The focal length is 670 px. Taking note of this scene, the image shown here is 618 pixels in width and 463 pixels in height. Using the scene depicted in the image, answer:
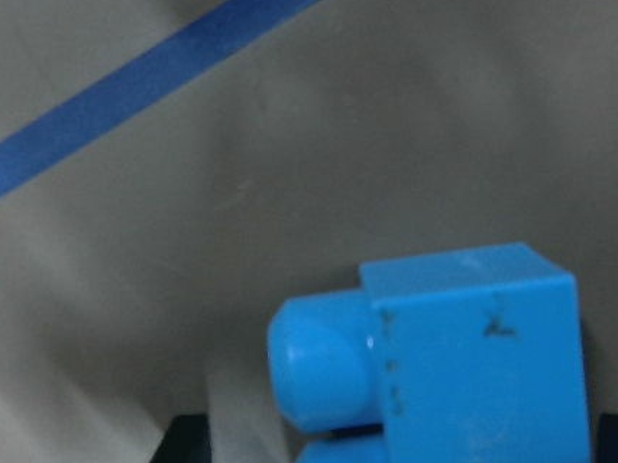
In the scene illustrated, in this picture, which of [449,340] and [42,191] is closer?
[449,340]

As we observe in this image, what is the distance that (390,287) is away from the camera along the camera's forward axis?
0.127 meters

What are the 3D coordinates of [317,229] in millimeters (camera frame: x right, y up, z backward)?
(2, 1, -150)

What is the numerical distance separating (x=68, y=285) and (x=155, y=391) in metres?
0.031

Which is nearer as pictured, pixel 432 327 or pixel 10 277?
pixel 432 327

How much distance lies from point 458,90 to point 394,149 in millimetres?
19

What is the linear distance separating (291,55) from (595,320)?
0.092m

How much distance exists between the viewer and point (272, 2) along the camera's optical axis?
139 mm

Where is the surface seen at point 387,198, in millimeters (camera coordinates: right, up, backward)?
(17, 7, -147)

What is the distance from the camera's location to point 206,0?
0.140 meters

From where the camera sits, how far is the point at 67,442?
0.159 meters

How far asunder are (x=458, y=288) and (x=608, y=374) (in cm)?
6.1

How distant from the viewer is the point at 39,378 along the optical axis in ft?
0.511

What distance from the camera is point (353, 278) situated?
0.498 ft

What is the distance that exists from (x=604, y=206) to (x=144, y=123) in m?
0.104

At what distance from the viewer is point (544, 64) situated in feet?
0.464

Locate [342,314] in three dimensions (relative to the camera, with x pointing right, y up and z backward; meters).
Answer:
(0.007, -0.016, -0.133)

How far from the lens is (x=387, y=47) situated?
0.141 meters

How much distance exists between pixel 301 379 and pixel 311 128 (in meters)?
0.053

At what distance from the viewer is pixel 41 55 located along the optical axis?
0.141 meters
